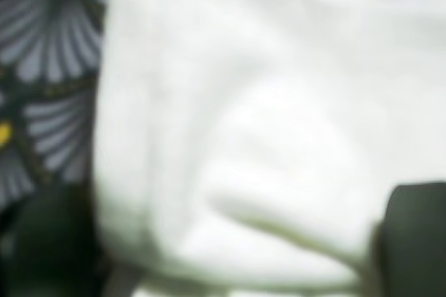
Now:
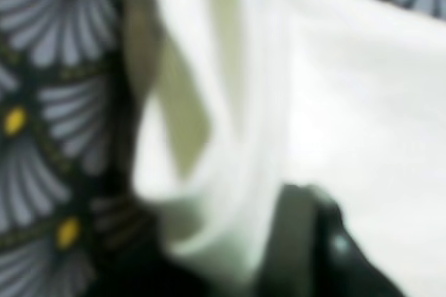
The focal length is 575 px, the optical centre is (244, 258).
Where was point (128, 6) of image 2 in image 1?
out of view
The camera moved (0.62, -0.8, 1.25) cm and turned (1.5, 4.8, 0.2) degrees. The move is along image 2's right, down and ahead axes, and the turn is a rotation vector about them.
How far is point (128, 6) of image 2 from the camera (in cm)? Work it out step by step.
Match in image 1: out of view, so can't triangulate
Estimated depth ≈ 12.1 cm
